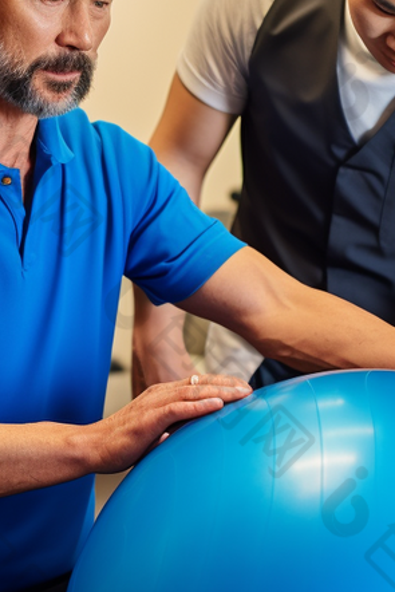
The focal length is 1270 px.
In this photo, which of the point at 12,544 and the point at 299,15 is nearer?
the point at 12,544

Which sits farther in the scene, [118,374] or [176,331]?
[118,374]

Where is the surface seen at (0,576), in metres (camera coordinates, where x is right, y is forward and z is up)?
(-0.20, 1.26, -0.28)

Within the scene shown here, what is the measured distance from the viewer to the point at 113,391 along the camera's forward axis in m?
3.90

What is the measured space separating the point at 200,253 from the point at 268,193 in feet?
1.06

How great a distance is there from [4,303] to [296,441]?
0.42m

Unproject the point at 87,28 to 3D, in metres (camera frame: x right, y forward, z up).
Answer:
(-0.10, 1.22, 0.25)

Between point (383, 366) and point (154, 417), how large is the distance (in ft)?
1.21

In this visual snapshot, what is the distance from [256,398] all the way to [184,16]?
4100 mm

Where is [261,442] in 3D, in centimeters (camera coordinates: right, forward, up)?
(5, 94, -11)

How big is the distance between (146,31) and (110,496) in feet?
13.5

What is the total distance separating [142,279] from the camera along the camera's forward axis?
142 cm

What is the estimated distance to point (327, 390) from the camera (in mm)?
984

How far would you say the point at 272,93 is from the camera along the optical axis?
1.63 meters

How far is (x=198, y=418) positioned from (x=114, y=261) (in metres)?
0.34

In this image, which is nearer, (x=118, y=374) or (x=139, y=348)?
(x=139, y=348)

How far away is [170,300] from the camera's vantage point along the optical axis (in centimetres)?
144

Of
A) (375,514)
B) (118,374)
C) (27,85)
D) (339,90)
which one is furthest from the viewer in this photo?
(118,374)

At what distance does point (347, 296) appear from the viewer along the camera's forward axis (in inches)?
65.0

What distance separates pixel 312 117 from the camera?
63.2 inches

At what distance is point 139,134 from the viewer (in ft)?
16.5

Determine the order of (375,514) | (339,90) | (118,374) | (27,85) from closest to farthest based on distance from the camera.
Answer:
(375,514)
(27,85)
(339,90)
(118,374)

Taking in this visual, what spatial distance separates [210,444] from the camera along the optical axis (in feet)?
3.19
